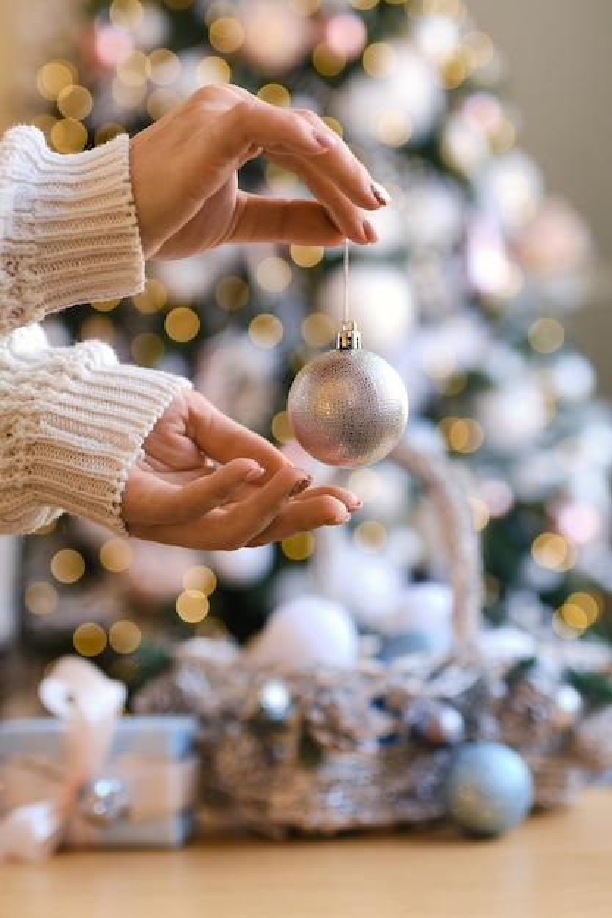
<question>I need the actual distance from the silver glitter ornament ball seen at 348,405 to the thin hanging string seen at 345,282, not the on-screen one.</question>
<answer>0.076 m</answer>
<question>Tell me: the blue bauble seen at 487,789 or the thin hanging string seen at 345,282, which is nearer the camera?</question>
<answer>the thin hanging string</answer>
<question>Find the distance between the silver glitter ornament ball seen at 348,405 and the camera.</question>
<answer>0.858 m</answer>
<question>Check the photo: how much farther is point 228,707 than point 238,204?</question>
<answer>0.448 m</answer>
